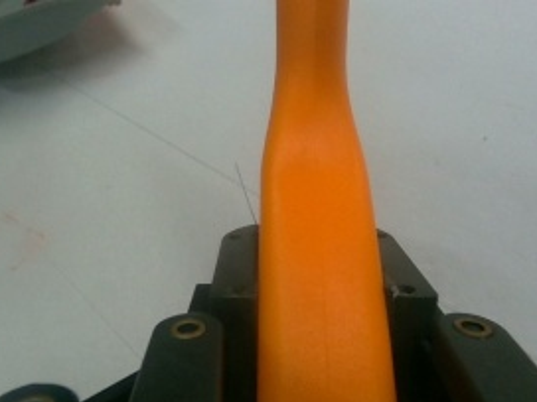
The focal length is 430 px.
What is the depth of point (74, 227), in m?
0.230
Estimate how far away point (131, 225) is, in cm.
22.1
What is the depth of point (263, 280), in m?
0.081
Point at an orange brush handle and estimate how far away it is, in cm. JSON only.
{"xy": [326, 375], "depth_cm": 7.0}
